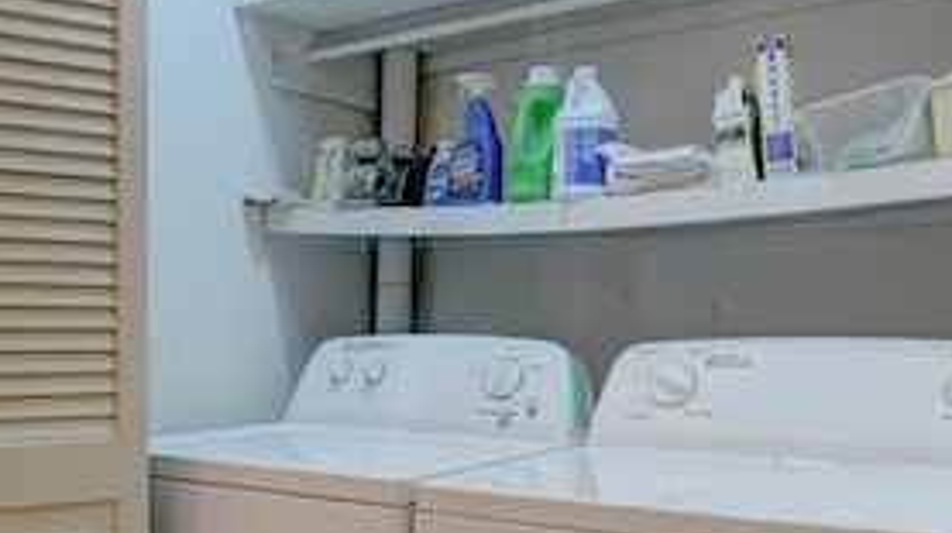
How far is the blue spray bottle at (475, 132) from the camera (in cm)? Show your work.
Endpoints: (477, 72), (473, 205)
Real span ≈ 25.5 cm
Span in pixels = sqrt((477 - 473)^2 + (205 - 72)^2) = 133 px
Focal length ≈ 1090 px
Depth = focal length * real span / span in pixels = 1090 * 25.5 / 133 = 209.0 cm
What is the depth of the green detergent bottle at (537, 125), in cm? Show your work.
Endpoints: (540, 65), (525, 203)
Real span ≈ 26.1 cm
Span in pixels = sqrt((540 - 525)^2 + (203 - 65)^2) = 139 px
Depth = focal length * real span / span in pixels = 1090 * 26.1 / 139 = 204.7 cm
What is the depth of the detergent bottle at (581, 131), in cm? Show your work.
Endpoints: (587, 64), (584, 194)
Real span ≈ 23.1 cm
Span in pixels = sqrt((587 - 584)^2 + (194 - 64)^2) = 130 px
Depth = focal length * real span / span in pixels = 1090 * 23.1 / 130 = 193.7 cm
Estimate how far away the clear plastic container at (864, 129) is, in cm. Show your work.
Endpoints: (798, 134), (930, 116)
Real span ≈ 20.1 cm
Span in pixels = sqrt((930 - 798)^2 + (134 - 116)^2) = 133 px
Depth = focal length * real span / span in pixels = 1090 * 20.1 / 133 = 164.7 cm
